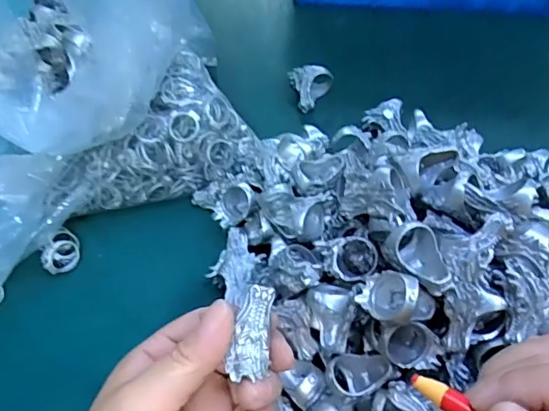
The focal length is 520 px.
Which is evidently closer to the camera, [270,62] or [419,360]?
[419,360]

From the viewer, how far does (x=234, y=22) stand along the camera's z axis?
0.509m

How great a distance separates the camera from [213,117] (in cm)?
36.5

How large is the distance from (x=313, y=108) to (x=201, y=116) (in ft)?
0.403

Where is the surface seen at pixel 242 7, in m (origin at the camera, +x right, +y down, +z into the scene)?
(-0.032, -0.199, 0.519)

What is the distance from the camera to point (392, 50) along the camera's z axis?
499 millimetres

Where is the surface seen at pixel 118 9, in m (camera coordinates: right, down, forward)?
(-0.097, -0.122, 0.322)

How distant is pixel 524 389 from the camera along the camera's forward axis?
7.00 inches

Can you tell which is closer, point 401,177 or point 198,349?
point 198,349

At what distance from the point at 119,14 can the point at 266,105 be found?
0.558ft

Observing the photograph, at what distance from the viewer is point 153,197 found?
14.78 inches

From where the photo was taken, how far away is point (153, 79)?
1.093ft

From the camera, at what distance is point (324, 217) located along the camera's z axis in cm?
31.7

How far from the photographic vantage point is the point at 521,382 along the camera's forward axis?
0.590 feet

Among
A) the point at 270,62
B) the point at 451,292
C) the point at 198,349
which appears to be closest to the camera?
the point at 198,349

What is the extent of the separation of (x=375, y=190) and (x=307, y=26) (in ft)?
0.973

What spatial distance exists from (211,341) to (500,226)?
0.148m

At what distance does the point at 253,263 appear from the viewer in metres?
0.314

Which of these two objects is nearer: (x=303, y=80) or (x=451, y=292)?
(x=451, y=292)

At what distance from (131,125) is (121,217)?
0.084 m

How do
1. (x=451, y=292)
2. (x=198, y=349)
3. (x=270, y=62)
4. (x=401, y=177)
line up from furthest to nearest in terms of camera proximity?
(x=270, y=62) > (x=401, y=177) > (x=451, y=292) > (x=198, y=349)

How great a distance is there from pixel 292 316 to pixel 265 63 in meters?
0.287

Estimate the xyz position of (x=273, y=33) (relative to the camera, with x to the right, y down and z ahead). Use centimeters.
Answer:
(-0.1, -17.0, 51.0)
